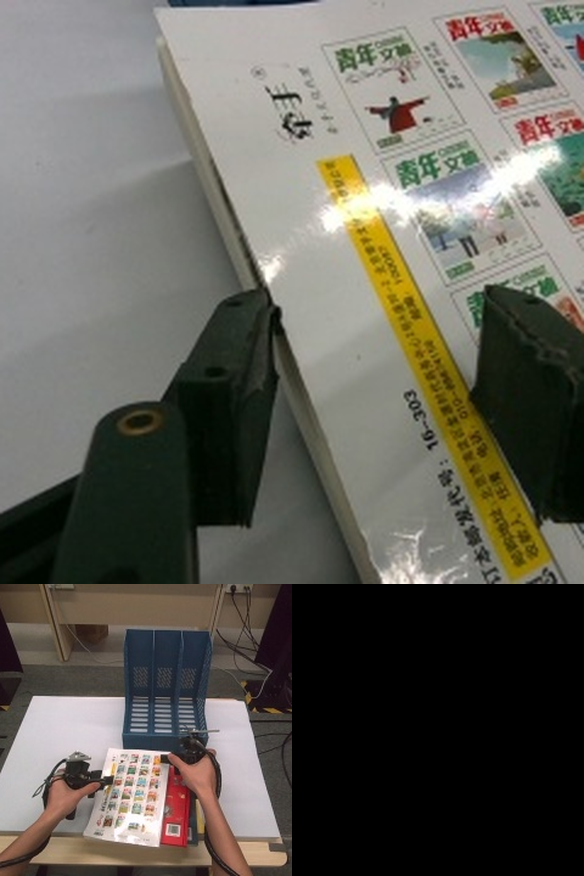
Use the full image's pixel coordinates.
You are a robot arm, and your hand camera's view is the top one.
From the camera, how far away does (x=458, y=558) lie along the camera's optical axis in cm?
8.6

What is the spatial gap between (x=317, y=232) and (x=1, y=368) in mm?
84

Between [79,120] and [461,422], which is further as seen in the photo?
[79,120]

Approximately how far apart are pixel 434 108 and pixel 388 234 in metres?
0.040

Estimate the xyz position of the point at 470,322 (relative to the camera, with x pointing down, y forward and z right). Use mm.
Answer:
(6, 99, 35)

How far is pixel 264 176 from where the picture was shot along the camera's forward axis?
10.3cm

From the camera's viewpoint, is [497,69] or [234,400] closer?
[234,400]

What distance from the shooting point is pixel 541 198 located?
11.7 cm

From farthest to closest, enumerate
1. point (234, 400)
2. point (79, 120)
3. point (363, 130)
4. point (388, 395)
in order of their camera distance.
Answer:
point (79, 120), point (363, 130), point (388, 395), point (234, 400)

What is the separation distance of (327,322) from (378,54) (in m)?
0.071

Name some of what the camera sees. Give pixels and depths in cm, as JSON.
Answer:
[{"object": "cover", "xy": [553, 183], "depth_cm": 12.0}]

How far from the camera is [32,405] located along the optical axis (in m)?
0.127

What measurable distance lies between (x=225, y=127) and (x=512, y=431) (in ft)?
0.251

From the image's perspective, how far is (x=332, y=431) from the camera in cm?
8.8

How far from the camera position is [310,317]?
9.5 cm

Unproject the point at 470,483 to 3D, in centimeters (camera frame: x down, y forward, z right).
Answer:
(3.3, 8.9, 3.1)

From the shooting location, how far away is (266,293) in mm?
95

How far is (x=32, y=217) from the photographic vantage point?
15.2 cm
